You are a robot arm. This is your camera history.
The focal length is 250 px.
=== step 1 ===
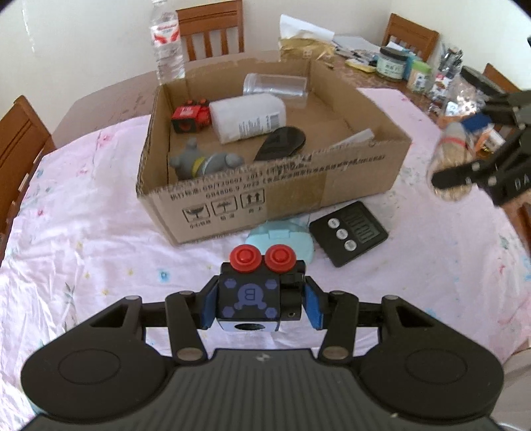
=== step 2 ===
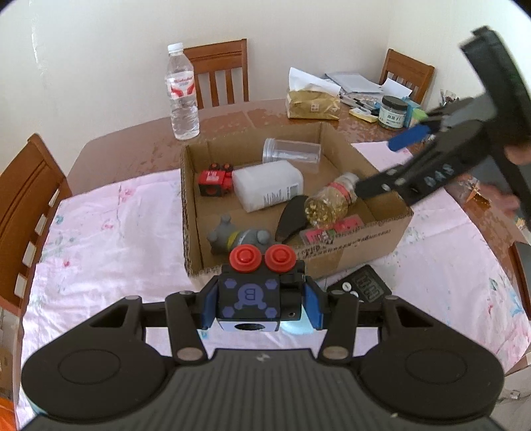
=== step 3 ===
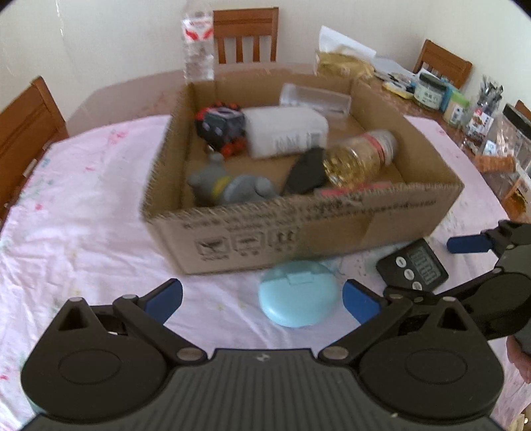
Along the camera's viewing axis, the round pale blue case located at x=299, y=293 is 16.5 cm out.
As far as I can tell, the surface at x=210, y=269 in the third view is 18.7 cm from the camera.
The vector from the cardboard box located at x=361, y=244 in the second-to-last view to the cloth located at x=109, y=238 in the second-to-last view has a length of 34.9 cm.
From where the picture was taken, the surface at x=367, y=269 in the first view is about 21.1 cm away.
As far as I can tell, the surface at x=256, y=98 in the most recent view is 31.9 cm from the camera.
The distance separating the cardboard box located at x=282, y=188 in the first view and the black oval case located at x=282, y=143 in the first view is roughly 8.9 cm.
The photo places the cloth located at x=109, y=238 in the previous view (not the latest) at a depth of 32.6 cm.
